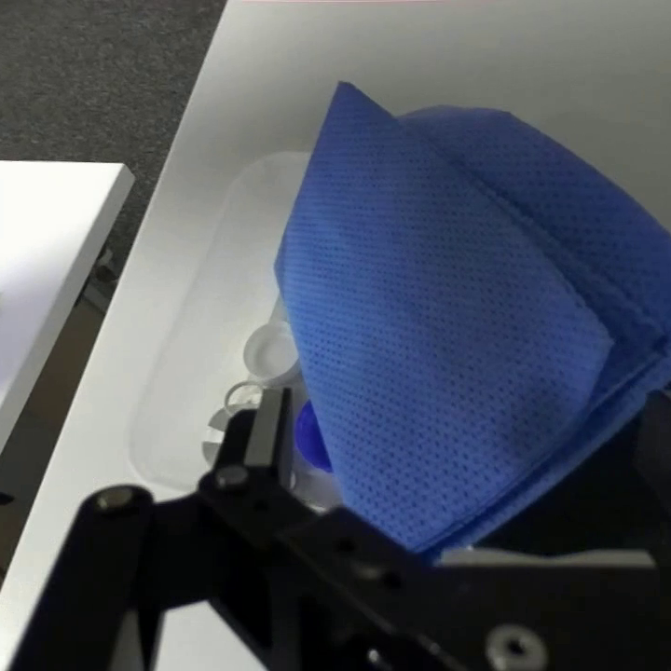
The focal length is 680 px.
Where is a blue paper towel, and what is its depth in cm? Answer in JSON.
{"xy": [481, 271], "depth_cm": 22.7}
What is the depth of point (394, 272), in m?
0.263
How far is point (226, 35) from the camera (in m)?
0.484
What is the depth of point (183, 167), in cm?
42.8
